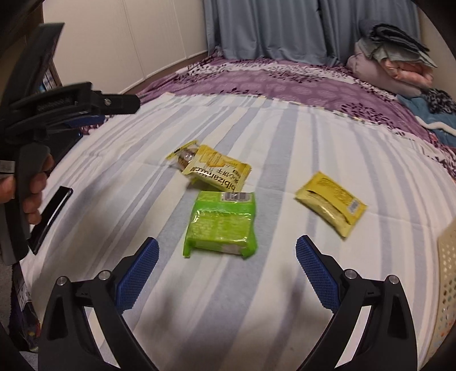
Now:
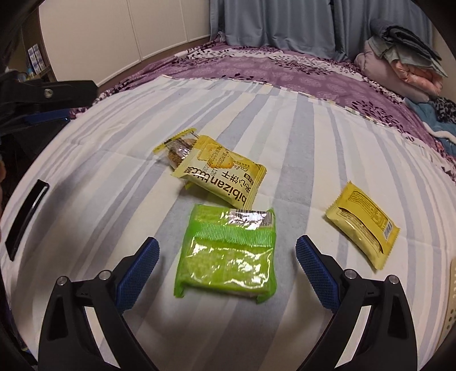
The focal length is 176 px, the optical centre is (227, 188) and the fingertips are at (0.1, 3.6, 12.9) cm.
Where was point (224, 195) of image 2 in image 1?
[219, 185]
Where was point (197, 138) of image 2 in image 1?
[198, 147]
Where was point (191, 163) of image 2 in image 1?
[195, 164]
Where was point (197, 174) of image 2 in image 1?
[199, 172]
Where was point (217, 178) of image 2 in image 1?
[213, 174]
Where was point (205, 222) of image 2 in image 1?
[204, 201]
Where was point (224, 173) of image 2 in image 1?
[218, 170]
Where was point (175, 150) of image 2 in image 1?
[183, 157]
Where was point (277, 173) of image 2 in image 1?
[260, 170]
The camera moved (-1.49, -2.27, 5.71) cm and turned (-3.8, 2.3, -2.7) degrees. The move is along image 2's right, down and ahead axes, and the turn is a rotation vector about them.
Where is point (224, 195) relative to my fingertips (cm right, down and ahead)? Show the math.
In image 1: (219, 185)
Lens distortion: small
With the camera's turn undone = (219, 185) rotated by (3.8, -2.3, 2.7) degrees = (212, 173)
Parallax in y = 173 - 195 = -22 px
Pixels from centre = 173 - 188 = -15 px
Depth = (focal length * move down - pixels from centre * move ahead) / parallax = (176 * (-2.27) - (-15) * 5.71) / (-22) = (-399.52 - (-85.65)) / (-22) = -313.87 / (-22) = 14.3 cm
Right of the camera = (x - centre x) * depth / focal length = (224 - 227) * 14.3 / 176 = -0.2 cm
Down from the camera = (y - centre y) * depth / focal length = (195 - 188) * 14.3 / 176 = 0.6 cm
Offset = (right, down, depth) - fingertips = (-0.2, 0.6, 14.3) - (0.1, 3.6, 12.9) = (-0.3, -3.0, 1.4) cm
Would the fingertips close on that exact spot? no
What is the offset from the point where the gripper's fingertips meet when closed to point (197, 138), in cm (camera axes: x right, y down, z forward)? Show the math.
In image 1: (198, 147)
Lens distortion: small
With the camera's turn undone = (198, 147) rotated by (3.8, -2.3, 2.7) degrees = (192, 133)
Parallax in x = 192 - 197 = -5 px, too small to triangulate
Depth ≈ 17.3 cm
Right of the camera ≈ -3.1 cm
Down from the camera ≈ -5.1 cm
Offset = (right, down, depth) - fingertips = (-3.1, -5.1, 17.3) - (0.1, 3.6, 12.9) = (-3.2, -8.7, 4.4) cm
Would the fingertips close on that exact spot? no
